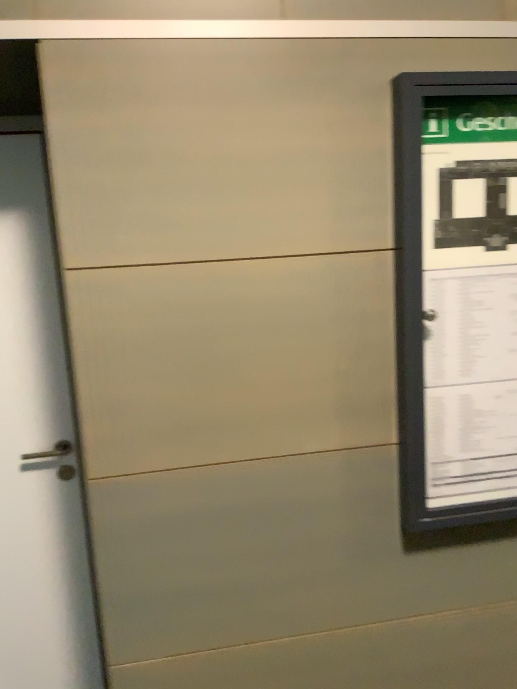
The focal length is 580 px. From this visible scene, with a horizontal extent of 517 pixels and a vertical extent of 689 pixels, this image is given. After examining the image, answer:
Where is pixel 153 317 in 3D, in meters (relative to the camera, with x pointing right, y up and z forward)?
(-0.25, 0.05, 1.37)

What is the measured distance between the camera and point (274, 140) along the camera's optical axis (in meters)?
1.35

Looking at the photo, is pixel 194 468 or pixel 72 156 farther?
pixel 194 468

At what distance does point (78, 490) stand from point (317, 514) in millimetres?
847

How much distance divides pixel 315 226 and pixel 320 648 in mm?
1126

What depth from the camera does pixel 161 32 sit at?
1.27m

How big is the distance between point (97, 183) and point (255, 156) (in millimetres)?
368

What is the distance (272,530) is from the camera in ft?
4.91

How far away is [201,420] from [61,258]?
0.50 meters

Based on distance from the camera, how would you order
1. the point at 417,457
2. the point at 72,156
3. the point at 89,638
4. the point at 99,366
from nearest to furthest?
the point at 72,156, the point at 99,366, the point at 417,457, the point at 89,638

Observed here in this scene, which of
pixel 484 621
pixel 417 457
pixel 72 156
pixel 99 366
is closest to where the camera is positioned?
pixel 72 156

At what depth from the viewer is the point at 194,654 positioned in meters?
1.51

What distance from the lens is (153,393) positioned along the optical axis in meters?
1.39

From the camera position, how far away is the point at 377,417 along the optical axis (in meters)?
1.49

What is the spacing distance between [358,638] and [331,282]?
0.98 meters

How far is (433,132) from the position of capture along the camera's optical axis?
55.0 inches

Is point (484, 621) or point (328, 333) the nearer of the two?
point (328, 333)

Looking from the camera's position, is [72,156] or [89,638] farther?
[89,638]

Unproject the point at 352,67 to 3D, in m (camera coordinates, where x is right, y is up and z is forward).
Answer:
(0.22, 0.63, 1.35)

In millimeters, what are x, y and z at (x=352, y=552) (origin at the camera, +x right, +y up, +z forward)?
(254, -573, 1542)

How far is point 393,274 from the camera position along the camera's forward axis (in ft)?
4.66

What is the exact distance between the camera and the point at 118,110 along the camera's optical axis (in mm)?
1283

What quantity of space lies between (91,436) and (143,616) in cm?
50
